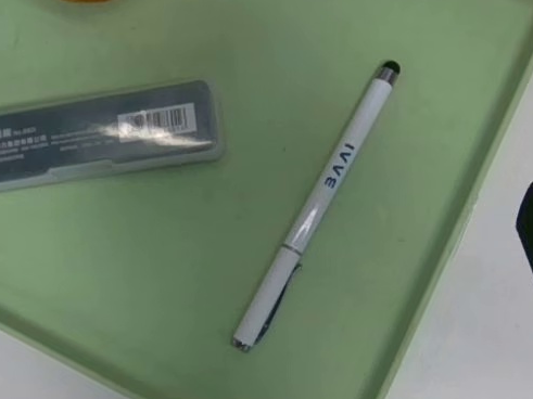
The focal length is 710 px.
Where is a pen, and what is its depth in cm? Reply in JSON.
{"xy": [284, 266], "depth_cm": 29.9}
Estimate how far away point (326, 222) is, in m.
0.305
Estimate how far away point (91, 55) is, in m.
0.333
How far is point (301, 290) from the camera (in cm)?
30.2
